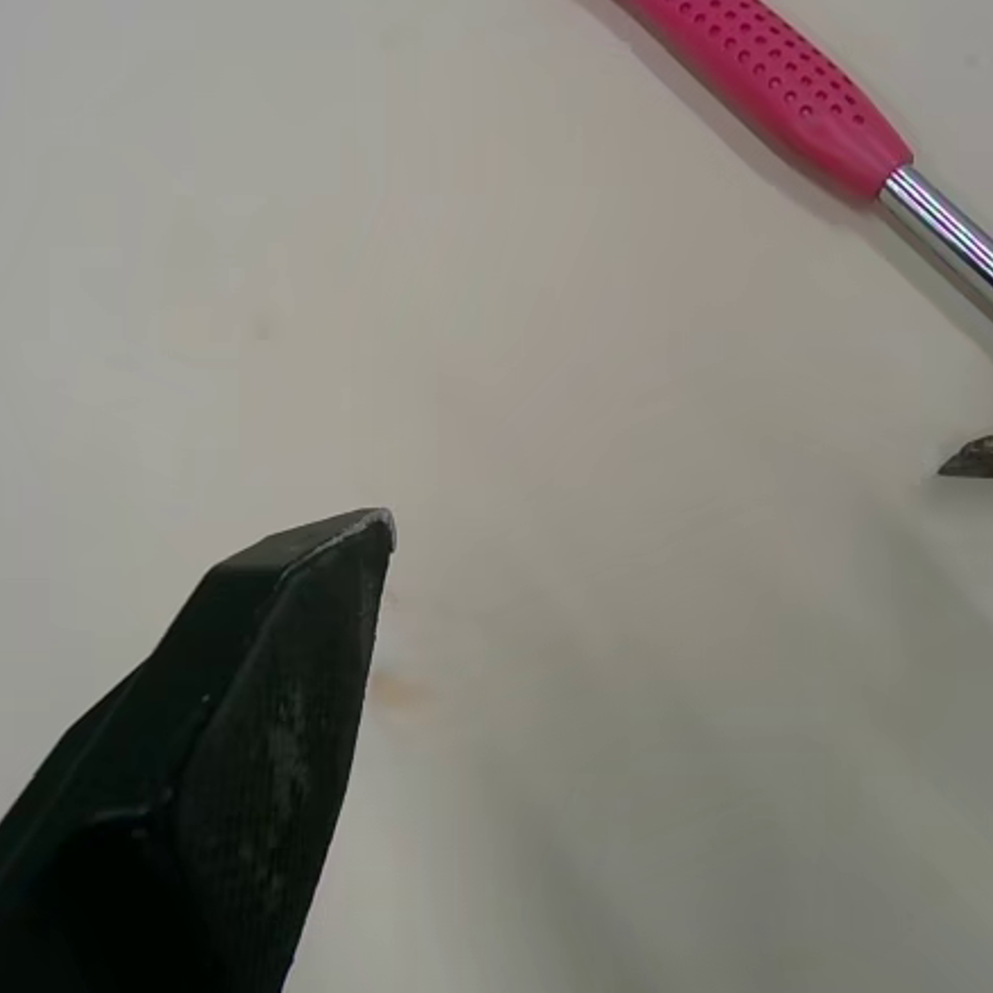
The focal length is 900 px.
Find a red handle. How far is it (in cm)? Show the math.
Pixel: (717, 28)
Opposite edges: (701, 70), (760, 2)
Span in pixels = √((760 - 701)² + (70 - 2)²) = 90 px
Physical span ≈ 2.0 cm
Distance = focal length × physical span / span in pixels = 900 × 2.0 / 90 = 20.0 cm
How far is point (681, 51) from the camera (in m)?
0.205
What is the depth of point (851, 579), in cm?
17.1
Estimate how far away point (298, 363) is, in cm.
18.4
